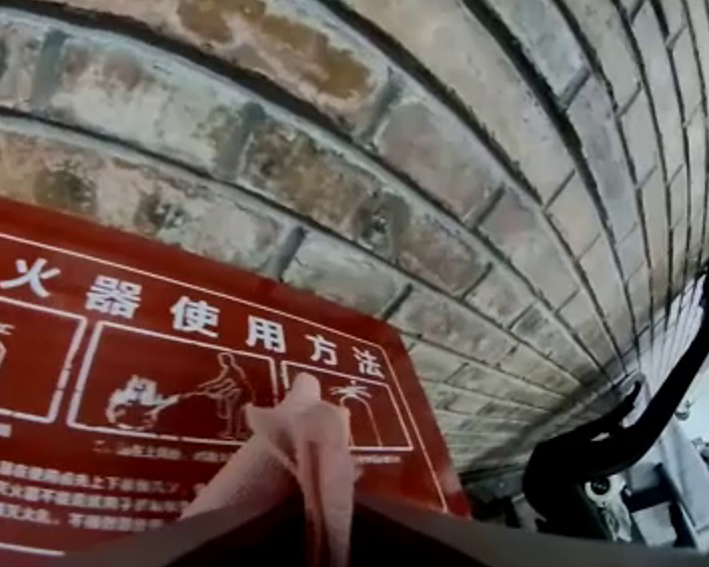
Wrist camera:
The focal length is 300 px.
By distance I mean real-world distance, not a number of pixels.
the spot at pixel 171,95 ↔ the spot at pixel 417,393 distance: 244 millimetres
camera depth of the spot at pixel 473,227: 261 millimetres
the spot at pixel 553,251 → the spot at pixel 473,227 length: 129 millimetres
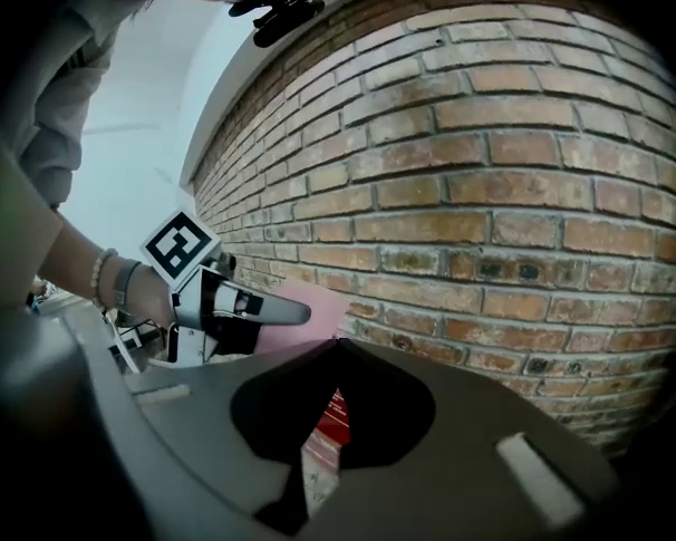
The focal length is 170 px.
the spot at pixel 396,239 ↔ the cloth near 314,315 distance: 194 millimetres
camera depth of the cloth near 314,315: 205 millimetres
the spot at pixel 262,282 → the spot at pixel 361,308 length: 460 millimetres
